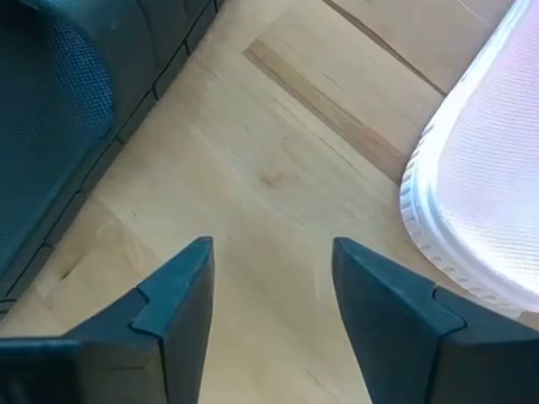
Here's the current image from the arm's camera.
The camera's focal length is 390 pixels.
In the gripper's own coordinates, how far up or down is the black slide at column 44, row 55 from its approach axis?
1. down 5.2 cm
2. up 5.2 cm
2.
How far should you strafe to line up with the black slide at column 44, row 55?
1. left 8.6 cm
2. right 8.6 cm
1.
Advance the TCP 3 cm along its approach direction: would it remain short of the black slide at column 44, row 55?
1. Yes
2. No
1.
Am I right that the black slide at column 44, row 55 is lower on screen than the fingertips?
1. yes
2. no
2.
